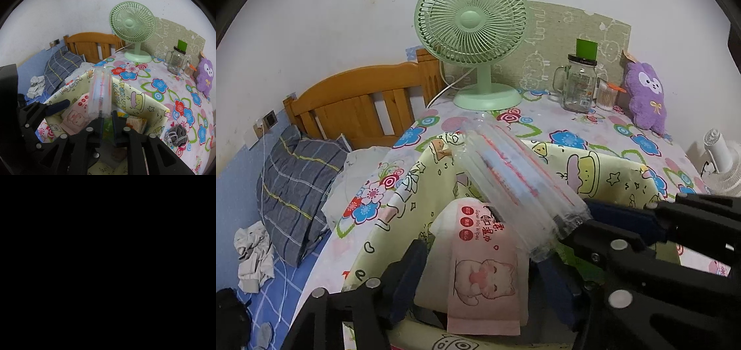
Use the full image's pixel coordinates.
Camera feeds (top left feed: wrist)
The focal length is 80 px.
**Question:** From the camera's point of view, is the box @ (155, 107) or point (123, 69) farther away?
**Answer:** My answer is point (123, 69).

**Question:** From the camera's point of view, is point (145, 86) or point (49, 61) farther away?
**Answer:** My answer is point (49, 61).

**Question:** From the camera's point of view, is point (55, 107) or point (56, 62) farther away?
**Answer:** My answer is point (56, 62).

**Question:** Point (45, 104) is how far from the camera in cm?
**Answer:** About 11.7 cm.

**Question:** Tell me how far into the scene point (95, 115) sits, measured from the camera. In cm, please.
**Answer:** I'd estimate 12.5 cm.

**Question:** Tell me how far it is between point (145, 86) and the box @ (155, 107). In cm, please.
**Answer:** It comes to 17.3 cm.

